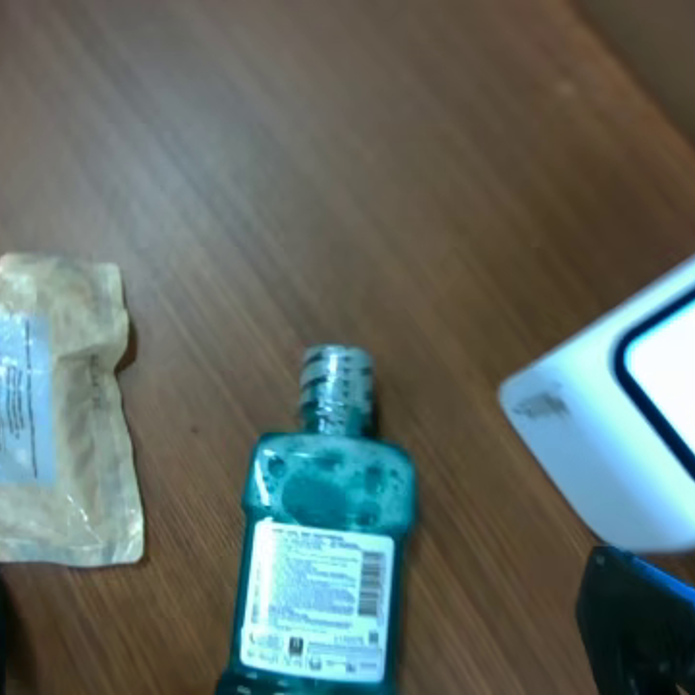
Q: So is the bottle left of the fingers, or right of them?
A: right
